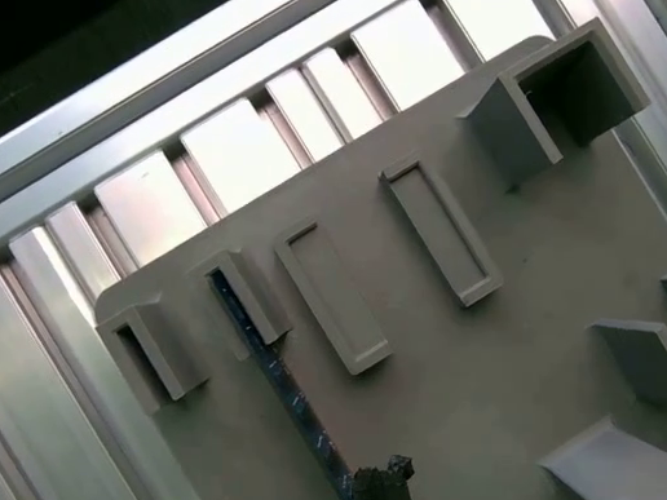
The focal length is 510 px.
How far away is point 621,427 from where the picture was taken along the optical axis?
0.622ft

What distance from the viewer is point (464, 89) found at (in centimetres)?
20.0

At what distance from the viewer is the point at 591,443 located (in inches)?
7.21

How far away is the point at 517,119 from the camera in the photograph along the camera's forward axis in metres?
0.16

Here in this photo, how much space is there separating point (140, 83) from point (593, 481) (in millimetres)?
218

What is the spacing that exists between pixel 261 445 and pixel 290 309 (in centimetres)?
5.3

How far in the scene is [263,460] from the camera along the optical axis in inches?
7.49

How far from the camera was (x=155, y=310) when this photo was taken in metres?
0.19

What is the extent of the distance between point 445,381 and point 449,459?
1.17 inches

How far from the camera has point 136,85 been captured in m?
0.20

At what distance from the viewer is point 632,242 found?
0.19 meters

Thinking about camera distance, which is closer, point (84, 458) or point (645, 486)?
point (645, 486)

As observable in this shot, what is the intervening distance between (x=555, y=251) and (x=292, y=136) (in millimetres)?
112

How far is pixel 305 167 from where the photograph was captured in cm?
20.5

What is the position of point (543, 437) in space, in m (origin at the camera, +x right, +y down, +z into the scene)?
(0.080, 0.072, 0.190)

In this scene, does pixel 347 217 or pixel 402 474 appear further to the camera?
pixel 347 217

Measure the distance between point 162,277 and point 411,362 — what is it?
0.327ft

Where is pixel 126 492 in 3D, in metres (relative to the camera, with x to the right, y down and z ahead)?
(-0.080, 0.094, 0.194)

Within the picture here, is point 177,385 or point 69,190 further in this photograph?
point 69,190

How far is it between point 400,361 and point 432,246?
1.78 inches

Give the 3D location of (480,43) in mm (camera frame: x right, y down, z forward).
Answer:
(58, -82, 205)
